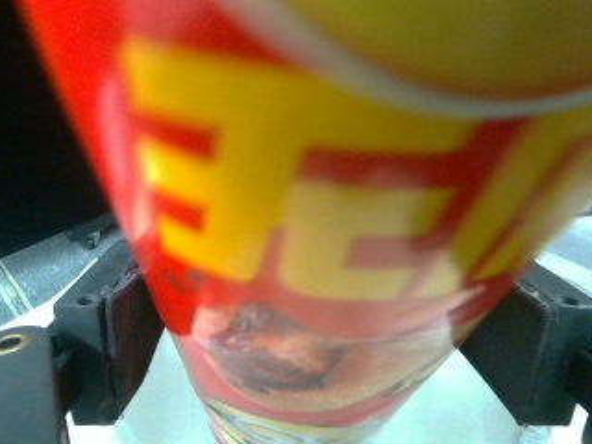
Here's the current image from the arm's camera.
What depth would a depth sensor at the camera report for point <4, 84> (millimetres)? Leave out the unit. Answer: 828
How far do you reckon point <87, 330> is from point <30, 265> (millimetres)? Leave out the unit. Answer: 1649
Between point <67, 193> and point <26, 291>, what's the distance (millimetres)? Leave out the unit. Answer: 515
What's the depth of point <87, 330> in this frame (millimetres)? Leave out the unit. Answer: 64
